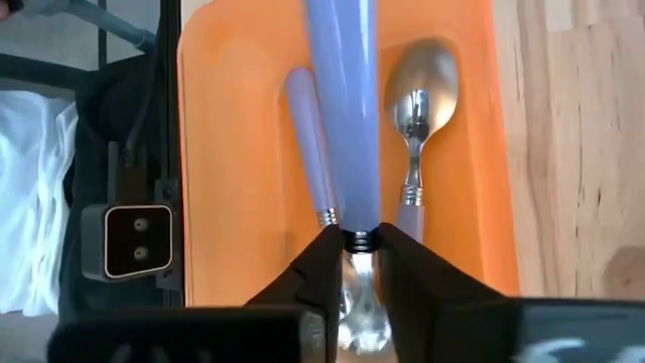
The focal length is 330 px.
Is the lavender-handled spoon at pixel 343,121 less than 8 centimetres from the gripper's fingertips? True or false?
True.
